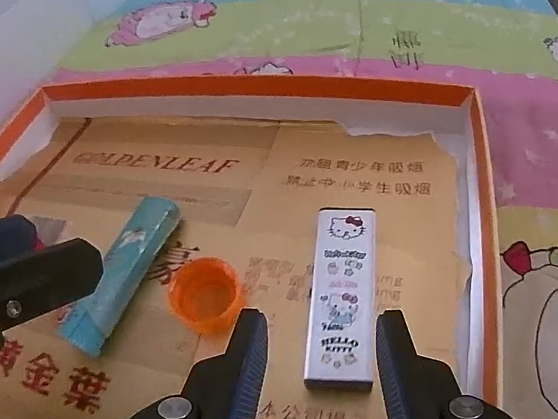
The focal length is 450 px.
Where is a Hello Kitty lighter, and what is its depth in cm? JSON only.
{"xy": [339, 356], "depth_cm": 15.5}
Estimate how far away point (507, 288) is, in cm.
18.3
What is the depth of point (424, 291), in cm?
18.1
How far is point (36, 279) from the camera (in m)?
0.110
